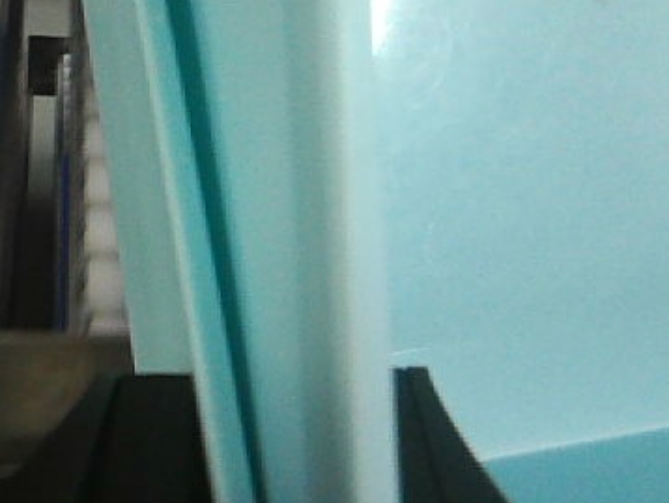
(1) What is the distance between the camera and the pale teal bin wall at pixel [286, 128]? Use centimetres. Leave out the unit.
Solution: 8.2
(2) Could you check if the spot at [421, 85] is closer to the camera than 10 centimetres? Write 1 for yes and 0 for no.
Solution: 0
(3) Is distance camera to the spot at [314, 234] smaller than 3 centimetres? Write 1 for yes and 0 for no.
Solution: 0
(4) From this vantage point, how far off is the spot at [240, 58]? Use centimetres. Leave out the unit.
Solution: 9.4
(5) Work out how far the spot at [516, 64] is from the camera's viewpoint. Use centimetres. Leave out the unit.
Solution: 20.9
